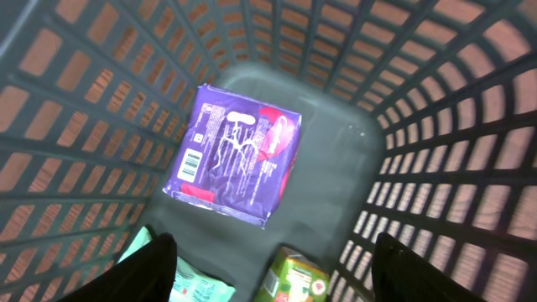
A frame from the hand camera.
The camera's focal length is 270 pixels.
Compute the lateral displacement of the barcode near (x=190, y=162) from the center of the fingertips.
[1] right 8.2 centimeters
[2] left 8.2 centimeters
[2]
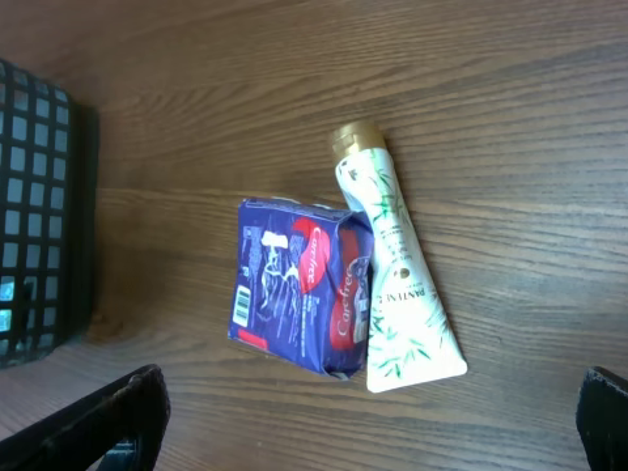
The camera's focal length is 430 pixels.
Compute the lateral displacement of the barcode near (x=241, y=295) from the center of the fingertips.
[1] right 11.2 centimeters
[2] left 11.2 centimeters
[2]
